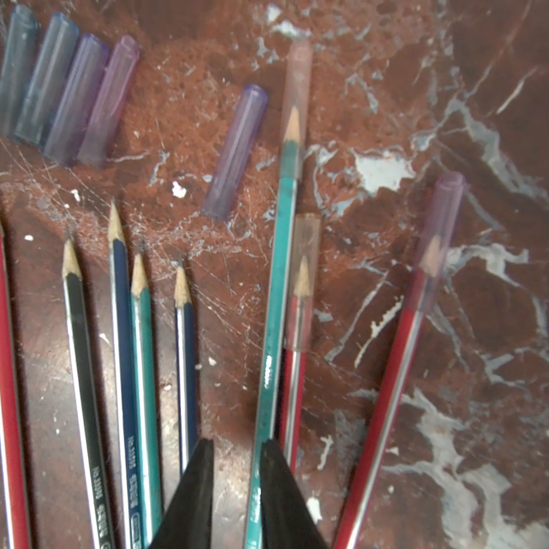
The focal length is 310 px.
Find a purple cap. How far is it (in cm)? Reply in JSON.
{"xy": [251, 104], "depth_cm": 11.5}
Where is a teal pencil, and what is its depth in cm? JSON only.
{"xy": [142, 309], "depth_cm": 11.8}
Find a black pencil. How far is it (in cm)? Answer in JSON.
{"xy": [75, 298], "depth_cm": 12.0}
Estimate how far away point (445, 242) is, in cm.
10.9
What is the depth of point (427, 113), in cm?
11.6
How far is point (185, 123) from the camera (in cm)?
12.2
